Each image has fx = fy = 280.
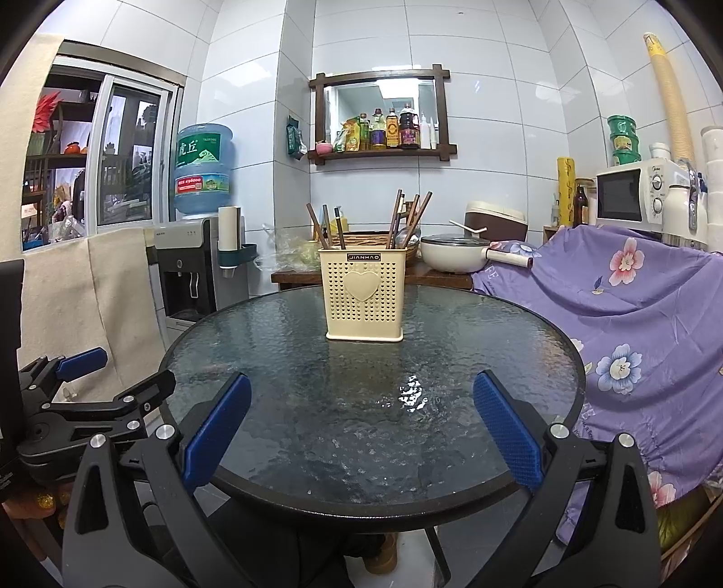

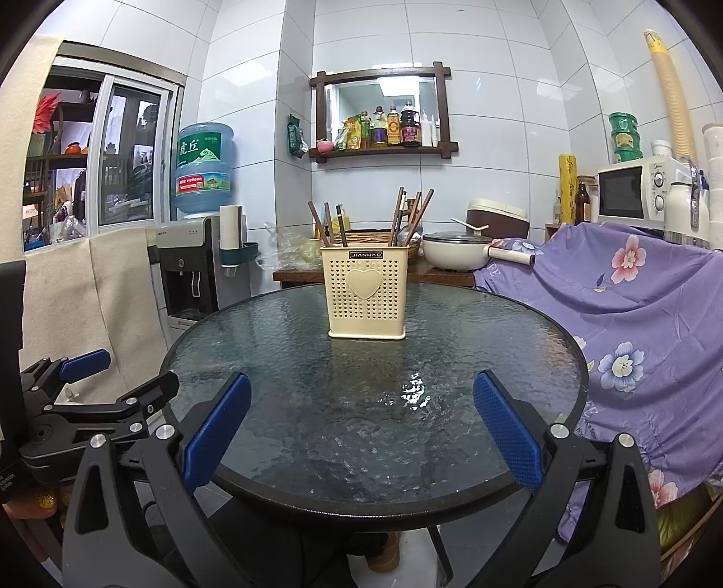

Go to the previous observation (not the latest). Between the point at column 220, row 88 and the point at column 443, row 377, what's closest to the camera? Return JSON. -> {"estimate": "point at column 443, row 377"}
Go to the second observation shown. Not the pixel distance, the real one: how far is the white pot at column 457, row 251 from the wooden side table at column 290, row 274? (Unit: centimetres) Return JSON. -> {"estimate_cm": 65.4}
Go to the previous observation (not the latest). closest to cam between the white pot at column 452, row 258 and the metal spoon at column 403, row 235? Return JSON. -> {"estimate": "metal spoon"}
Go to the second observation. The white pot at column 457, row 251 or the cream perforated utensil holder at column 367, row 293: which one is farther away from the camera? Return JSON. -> {"estimate": "white pot"}
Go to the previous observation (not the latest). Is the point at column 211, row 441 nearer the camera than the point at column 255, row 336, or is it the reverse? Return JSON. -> {"estimate": "point at column 211, row 441"}
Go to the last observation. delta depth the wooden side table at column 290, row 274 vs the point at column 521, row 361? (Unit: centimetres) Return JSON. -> {"estimate_cm": 74.1}
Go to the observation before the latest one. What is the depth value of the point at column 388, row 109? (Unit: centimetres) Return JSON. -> {"estimate_cm": 126.1}
